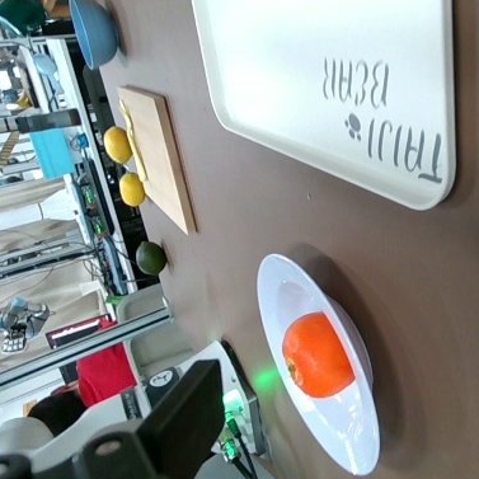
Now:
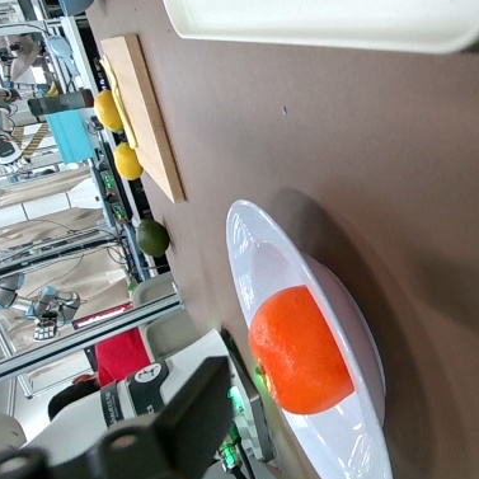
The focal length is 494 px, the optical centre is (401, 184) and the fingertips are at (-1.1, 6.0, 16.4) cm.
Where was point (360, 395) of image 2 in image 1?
[360, 384]
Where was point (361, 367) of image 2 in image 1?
[362, 366]
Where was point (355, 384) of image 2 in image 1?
[356, 377]
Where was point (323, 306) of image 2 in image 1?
[337, 326]
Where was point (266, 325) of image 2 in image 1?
[297, 339]
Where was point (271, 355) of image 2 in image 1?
[301, 358]
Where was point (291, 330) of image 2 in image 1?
[314, 342]
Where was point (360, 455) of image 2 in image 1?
[355, 428]
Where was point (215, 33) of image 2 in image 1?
[255, 137]
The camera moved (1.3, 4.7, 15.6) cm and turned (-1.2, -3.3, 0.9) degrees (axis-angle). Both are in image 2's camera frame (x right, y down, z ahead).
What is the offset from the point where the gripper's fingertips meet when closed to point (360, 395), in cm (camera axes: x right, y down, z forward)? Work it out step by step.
In image 1: (360, 384)
Lens distortion: small
Without the rotation = (360, 384) rotated by (1.2, 3.3, -0.9) degrees = (392, 372)
Disparity in x = 392 - 360 = 32 px
Pixels from centre = 392 - 401 = -9 px
Depth = (focal length * move right - pixels from centre * move ahead) / disparity = (494 * 1.3 - (-9) * 15.6) / 32 = (642.2 - (-140.4)) / 32 = 782.6 / 32 = 24.5 cm
Right of the camera = (x - centre x) * depth / focal length = (360 - 401) * 24.5 / 494 = -2.0 cm
Down from the camera = (y - centre y) * depth / focal length = (395 - 184) * 24.5 / 494 = 10.5 cm
Offset = (right, down, depth) - fingertips = (-2.0, 10.5, 24.5) - (-1.1, 6.0, 16.4) = (-0.9, 4.5, 8.1) cm
Between the fingers? no
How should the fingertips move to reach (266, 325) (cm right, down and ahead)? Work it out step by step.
In image 1: (297, 339)
Lens distortion: small
Without the rotation = (297, 339) rotated by (1.2, 3.3, -0.9) degrees = (329, 328)
Disparity in x = 329 - 266 = 63 px
Pixels from centre = 329 - 401 = -72 px
Depth = (focal length * move right - pixels from centre * move ahead) / disparity = (494 * 1.3 - (-72) * 15.6) / 63 = (642.2 - (-1123.2)) / 63 = 1765.4 / 63 = 28.0 cm
Right of the camera = (x - centre x) * depth / focal length = (266 - 401) * 28.0 / 494 = -7.7 cm
Down from the camera = (y - centre y) * depth / focal length = (325 - 184) * 28.0 / 494 = 8.0 cm
Offset = (right, down, depth) - fingertips = (-7.7, 8.0, 28.0) - (-1.1, 6.0, 16.4) = (-6.6, 2.0, 11.6) cm
Between the fingers? no
